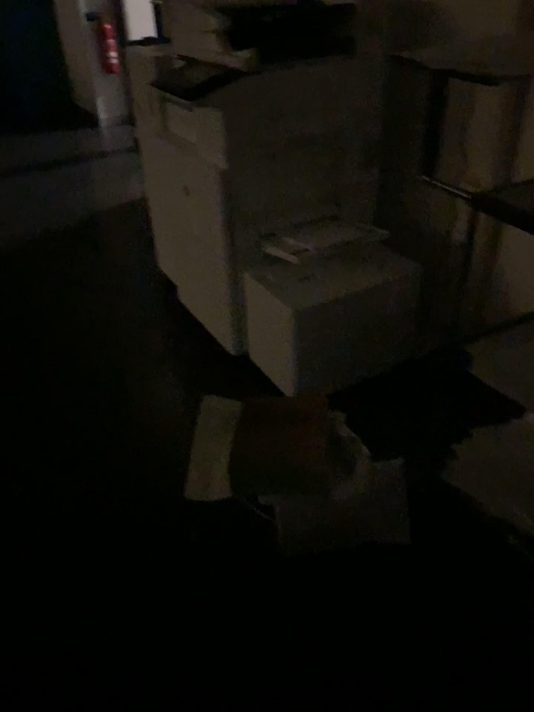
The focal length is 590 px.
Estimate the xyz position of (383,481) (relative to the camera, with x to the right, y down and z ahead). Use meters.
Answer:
(0.34, 0.38, 1.70)

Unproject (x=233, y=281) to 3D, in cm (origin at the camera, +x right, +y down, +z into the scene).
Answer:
(-11, -24, 208)

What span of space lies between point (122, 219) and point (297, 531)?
2622 mm

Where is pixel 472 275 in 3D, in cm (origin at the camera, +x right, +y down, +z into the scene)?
(75, -26, 214)

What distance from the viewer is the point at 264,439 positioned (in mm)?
1572

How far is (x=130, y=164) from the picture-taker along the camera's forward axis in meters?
4.56

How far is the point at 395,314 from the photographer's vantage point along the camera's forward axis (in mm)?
2135

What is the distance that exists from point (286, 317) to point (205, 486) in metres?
0.68

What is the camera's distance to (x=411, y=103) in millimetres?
2074

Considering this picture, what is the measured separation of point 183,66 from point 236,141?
0.48 meters

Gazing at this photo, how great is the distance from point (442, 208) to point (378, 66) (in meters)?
0.54

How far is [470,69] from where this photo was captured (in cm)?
178

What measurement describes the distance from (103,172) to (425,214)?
2994 mm

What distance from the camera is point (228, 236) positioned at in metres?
2.05

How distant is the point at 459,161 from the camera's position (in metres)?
1.92

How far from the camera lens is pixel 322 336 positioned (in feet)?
6.25

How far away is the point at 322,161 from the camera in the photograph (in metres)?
2.01

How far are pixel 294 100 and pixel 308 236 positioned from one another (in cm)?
44
